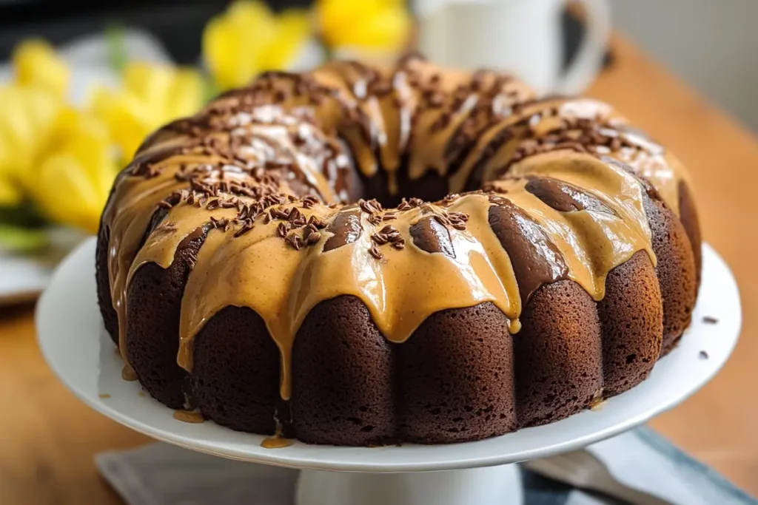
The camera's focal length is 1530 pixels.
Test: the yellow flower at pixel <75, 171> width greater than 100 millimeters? nope
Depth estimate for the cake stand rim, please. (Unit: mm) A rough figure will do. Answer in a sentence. I'd say 604 millimeters.
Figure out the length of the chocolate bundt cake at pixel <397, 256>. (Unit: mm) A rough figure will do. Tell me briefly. Somewhere around 246 millimeters.
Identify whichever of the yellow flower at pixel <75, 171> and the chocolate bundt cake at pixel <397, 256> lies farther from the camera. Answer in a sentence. The yellow flower lies farther out.
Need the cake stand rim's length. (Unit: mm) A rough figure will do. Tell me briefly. Roughly 260 millimeters.
